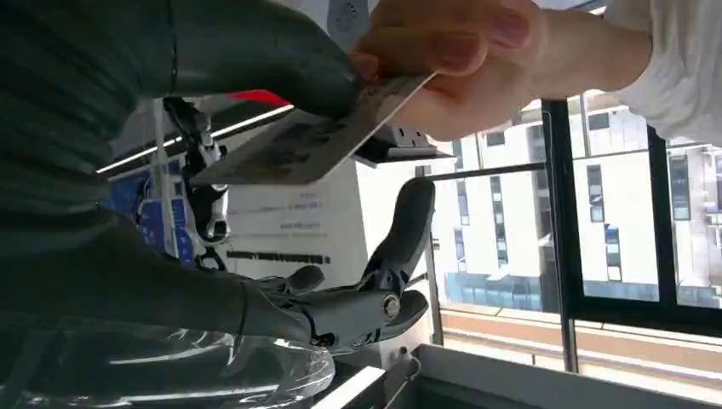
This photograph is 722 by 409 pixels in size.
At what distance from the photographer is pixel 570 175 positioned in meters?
3.180

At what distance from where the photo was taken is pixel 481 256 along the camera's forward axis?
4033mm

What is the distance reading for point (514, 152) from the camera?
3.688 m

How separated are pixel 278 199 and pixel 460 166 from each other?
2.028 m

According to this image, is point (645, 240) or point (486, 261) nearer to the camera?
point (645, 240)

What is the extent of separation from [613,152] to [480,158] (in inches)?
46.65

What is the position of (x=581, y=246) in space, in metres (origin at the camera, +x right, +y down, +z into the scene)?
(1.982, 0.354, 3.295)

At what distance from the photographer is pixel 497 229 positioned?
12.765ft

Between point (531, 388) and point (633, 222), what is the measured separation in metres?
1.634

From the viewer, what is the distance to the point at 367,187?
11.437ft

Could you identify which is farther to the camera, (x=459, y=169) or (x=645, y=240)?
(x=459, y=169)

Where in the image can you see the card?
[311,141]

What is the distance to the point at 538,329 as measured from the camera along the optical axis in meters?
3.755

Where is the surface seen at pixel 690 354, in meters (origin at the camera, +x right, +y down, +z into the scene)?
(2.715, 1.217, 3.012)

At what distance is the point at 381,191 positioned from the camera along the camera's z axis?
366.1cm

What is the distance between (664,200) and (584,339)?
1451 millimetres

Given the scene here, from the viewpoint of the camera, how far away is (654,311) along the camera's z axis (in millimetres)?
2962
